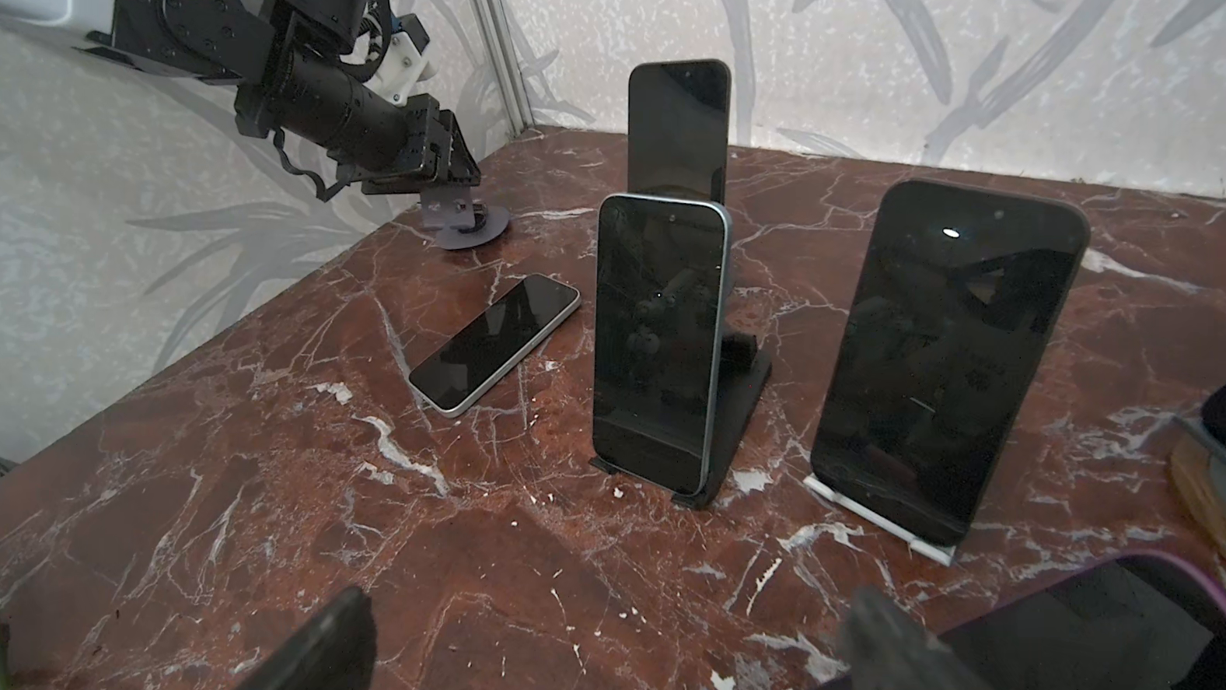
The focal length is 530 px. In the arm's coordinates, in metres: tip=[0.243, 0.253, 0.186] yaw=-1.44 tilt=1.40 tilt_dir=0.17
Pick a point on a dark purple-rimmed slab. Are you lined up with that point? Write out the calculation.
Dark purple-rimmed slab: pixel (1086, 657)
Spot straight below the gripper: below the picture
Offset right in the picture ~ 0.098 m
Offset up in the picture ~ 0.002 m
Picture right, in the arm's axes = (cos(yaw), sin(yaw)) = (cos(-1.44), sin(-1.44)) = (0.130, -0.991)
Picture up, in the arm's axes = (-sin(yaw), cos(yaw)) = (0.991, 0.130)
Move = offset right * picture right + offset up * picture up = 0.098 * (0.130, -0.991) + 0.002 * (0.991, 0.130) = (0.015, -0.097) m
Target = tip + move = (0.243, 0.253) + (0.015, -0.097) = (0.258, 0.156) m
Distance to move = sqrt(0.015**2 + (-0.097)**2) = 0.098 m
Lined up (within 0.02 m)? 0.098 >= 0.02, so no
